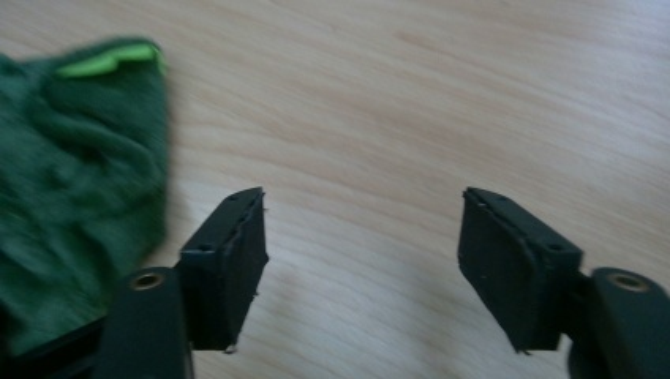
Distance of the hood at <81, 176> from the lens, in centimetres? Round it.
Depth: 14 cm.
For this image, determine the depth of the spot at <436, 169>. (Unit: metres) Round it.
The camera is 0.15 m from the spot at <436, 169>.
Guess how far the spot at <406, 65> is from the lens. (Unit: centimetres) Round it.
It's roughly 18 cm from the lens.
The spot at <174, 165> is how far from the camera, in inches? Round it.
Approximately 6 in.
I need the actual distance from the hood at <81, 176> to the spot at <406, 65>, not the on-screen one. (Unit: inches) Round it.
My estimate is 6 in.
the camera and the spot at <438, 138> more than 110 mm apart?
Yes
